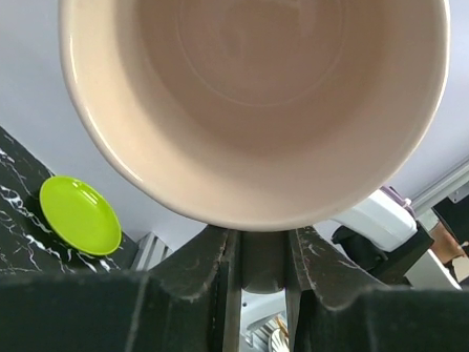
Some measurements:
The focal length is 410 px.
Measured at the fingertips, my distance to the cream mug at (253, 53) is 57 mm.
